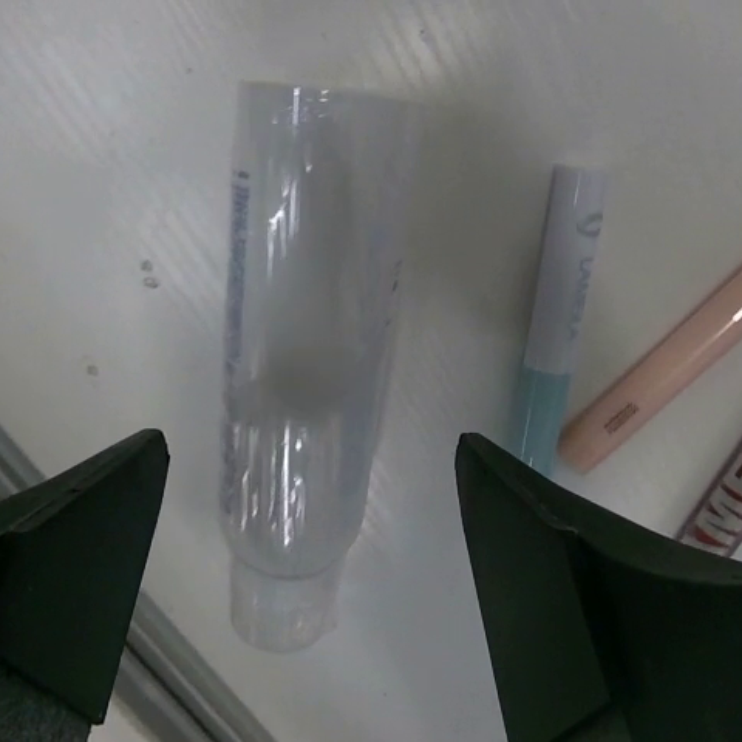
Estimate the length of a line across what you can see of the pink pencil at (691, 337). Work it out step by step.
Actual span ≈ 1.4 cm
Endpoints: (680, 325), (713, 361)
Apparent span = √((713 − 680)² + (361 − 325)²) = 49 px
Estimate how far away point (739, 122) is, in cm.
14.8
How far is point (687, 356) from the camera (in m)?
0.17
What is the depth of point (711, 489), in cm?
18.6
